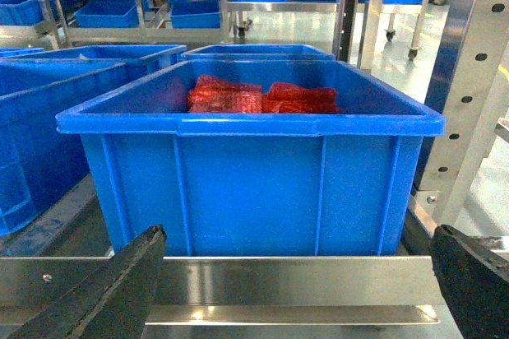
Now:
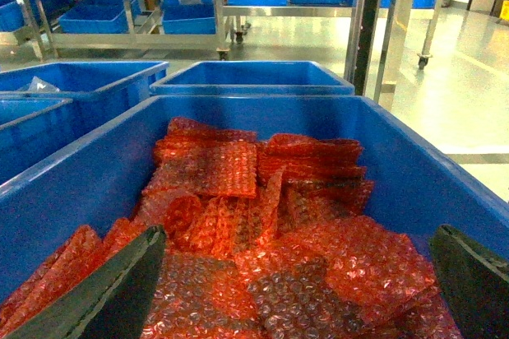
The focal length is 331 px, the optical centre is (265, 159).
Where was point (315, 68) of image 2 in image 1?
[308, 49]
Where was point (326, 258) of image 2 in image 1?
hidden
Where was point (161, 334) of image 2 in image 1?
hidden
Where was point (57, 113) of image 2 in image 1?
[117, 71]
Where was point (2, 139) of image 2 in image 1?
[91, 80]
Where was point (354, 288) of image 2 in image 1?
hidden
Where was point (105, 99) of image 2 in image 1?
[145, 65]
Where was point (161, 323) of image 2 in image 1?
hidden
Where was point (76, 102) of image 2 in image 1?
[126, 66]
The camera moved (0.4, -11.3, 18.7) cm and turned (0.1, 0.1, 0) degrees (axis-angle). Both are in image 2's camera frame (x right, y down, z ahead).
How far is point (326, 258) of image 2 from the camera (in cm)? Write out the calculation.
Match in image 1: hidden, so can't triangulate
Depth ≈ 26.9 cm
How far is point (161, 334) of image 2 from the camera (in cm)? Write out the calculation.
Match in image 1: hidden, so can't triangulate
Depth ≈ 20.6 cm
